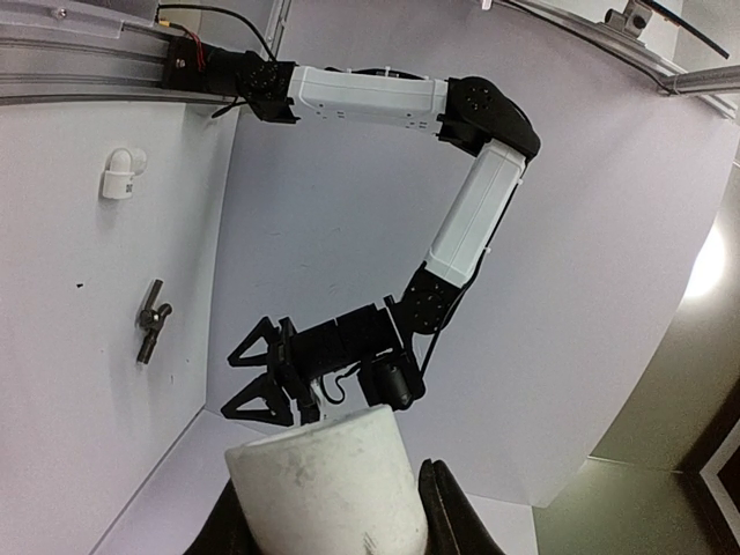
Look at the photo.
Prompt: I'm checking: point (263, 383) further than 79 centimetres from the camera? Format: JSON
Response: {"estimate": false}

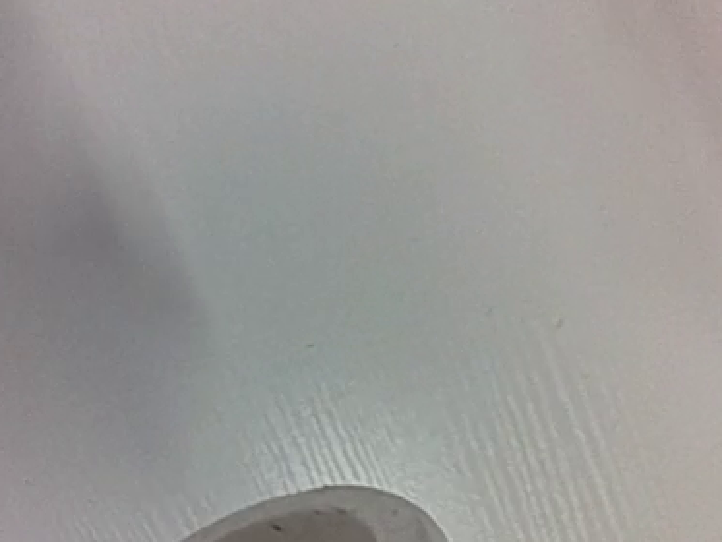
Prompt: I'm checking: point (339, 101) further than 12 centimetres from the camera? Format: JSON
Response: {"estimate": true}

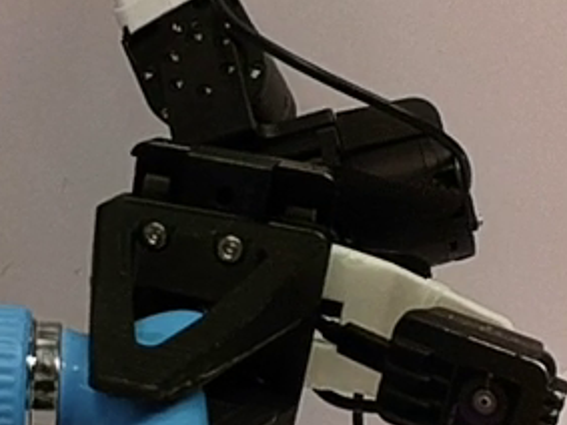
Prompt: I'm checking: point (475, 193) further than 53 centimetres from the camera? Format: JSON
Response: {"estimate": true}

